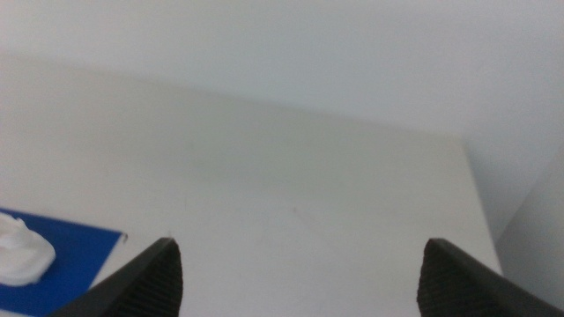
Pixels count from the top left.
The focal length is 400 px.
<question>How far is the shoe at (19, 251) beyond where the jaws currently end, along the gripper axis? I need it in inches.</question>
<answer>~8 in</answer>
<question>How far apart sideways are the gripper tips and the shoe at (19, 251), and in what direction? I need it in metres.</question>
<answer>left by 0.24 m</answer>
